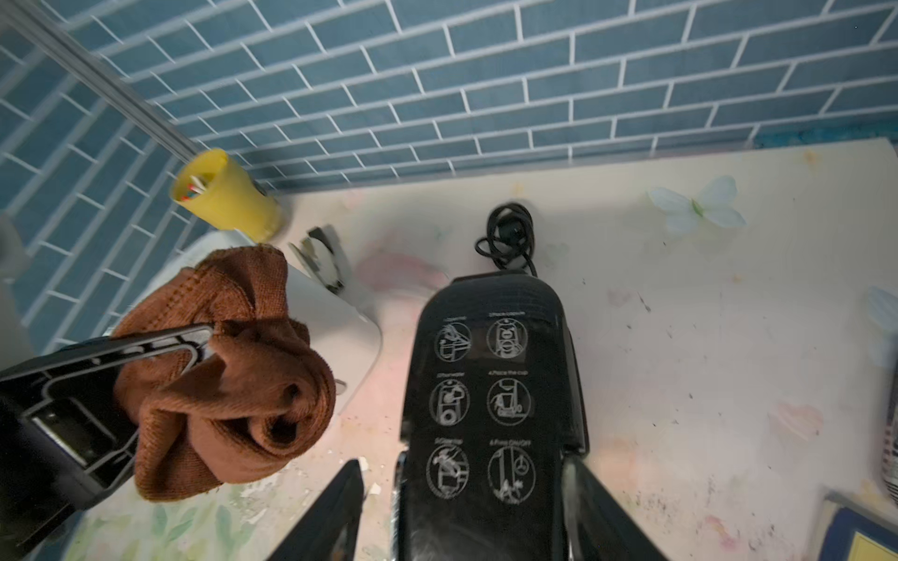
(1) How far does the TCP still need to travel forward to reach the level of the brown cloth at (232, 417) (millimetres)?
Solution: 45 mm
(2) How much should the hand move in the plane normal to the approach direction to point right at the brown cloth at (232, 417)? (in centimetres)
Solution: left: 10.6 cm / down: 2.9 cm
